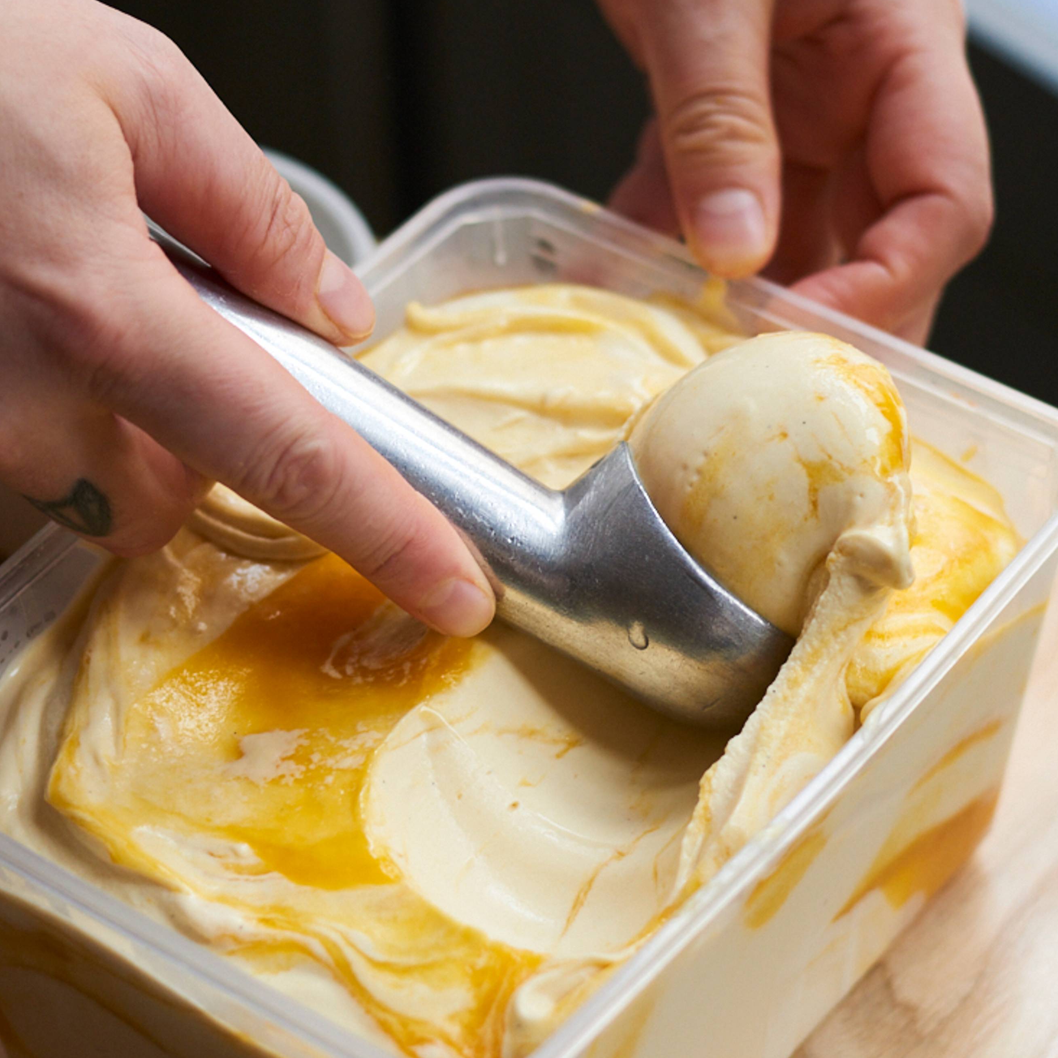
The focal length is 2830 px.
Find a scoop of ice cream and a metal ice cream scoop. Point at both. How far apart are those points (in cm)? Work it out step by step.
Scoop of ice cream: pixel (779, 466), depth ≈ 54.4 cm
Metal ice cream scoop: pixel (547, 536), depth ≈ 56.4 cm
Gap across the image ≈ 4.5 cm
Depth gap = 56.4 - 54.4 = 2.0 cm
Straight-line distance = √(gap across the image² + depth gap²) = √(4.5² + 2.0²) = 4.9 cm
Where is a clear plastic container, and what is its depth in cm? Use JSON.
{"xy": [635, 1039], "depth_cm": 51.1}
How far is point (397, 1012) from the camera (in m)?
0.508
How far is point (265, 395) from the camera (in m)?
0.524
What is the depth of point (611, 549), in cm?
55.7
